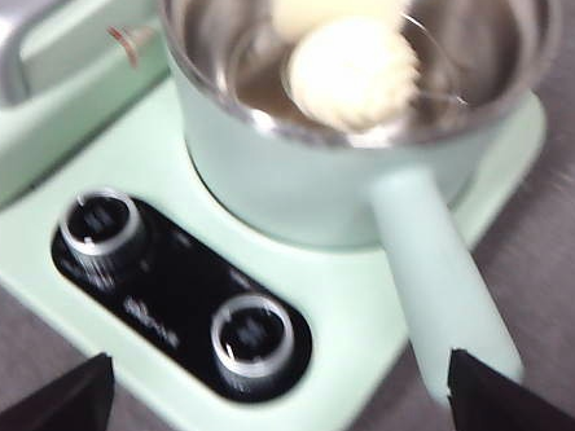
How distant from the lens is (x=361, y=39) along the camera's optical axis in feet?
0.82

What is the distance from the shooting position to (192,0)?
0.818ft

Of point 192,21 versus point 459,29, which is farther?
point 459,29

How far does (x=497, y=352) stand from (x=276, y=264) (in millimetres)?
113

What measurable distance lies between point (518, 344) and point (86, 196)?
0.762 ft

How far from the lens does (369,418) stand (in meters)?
0.29

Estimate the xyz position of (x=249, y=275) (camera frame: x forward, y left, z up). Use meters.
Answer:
(0.265, 0.017, -0.027)

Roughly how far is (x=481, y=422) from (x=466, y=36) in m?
0.21

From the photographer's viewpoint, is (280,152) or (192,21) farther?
(192,21)

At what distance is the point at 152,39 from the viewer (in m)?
0.30

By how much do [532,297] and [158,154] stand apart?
21.8 cm

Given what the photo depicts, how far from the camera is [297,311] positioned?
255mm

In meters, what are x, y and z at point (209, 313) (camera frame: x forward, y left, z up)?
(0.252, 0.034, -0.043)

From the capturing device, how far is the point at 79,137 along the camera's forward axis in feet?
0.95

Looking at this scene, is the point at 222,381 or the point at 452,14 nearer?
the point at 222,381

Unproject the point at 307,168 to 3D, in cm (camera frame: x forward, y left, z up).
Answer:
(21.6, -0.7, 1.7)

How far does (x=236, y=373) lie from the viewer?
0.23 metres

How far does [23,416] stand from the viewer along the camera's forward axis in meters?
0.09

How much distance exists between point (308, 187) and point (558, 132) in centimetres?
23.6

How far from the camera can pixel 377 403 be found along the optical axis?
0.960 feet

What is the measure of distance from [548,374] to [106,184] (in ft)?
0.80

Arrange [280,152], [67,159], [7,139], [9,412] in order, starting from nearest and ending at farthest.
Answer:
1. [9,412]
2. [280,152]
3. [7,139]
4. [67,159]

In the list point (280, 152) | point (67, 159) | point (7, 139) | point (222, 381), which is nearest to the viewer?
point (280, 152)
